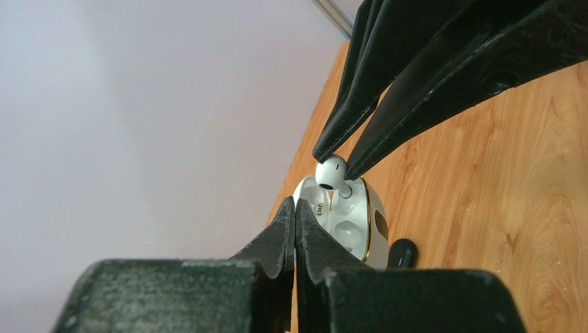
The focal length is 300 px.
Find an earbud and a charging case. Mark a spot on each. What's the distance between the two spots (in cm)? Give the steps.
Earbud: at (329, 173), depth ≈ 14.5 cm
Charging case: at (351, 218), depth ≈ 15.3 cm
Offset in the image plane ≈ 2.6 cm
Depth offset = 15.3 − 14.5 = 0.8 cm
Distance = √(offset in the image plane² + depth offset²) = √(2.6² + 0.8²) = 2.7 cm
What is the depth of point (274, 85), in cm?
73.9
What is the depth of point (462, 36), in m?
0.088
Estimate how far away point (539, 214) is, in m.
0.326
